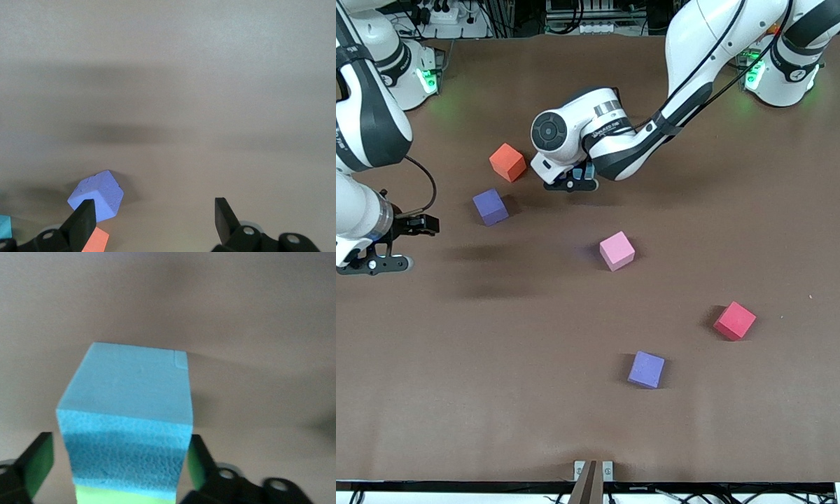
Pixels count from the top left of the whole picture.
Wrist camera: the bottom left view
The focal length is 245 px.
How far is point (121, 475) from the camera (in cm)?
12.2
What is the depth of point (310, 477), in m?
0.190
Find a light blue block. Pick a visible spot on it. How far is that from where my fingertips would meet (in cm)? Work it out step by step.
Where the fingertips would meet: pixel (120, 447), depth ≈ 16.4 cm
Light blue block: pixel (128, 390), depth ≈ 11.3 cm
Ahead = object depth - fingertip depth = 11.3 - 16.4 = -5.1 cm
Right of the fingertips ≈ 0.7 cm
Down from the fingertips ≈ -4.6 cm
Total distance = √(ahead² + right² + down²) = √((-5.1)² + 0.7² + (-4.6)²) = 6.9 cm
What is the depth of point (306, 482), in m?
0.194
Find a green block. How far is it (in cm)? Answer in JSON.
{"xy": [121, 495], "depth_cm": 13.2}
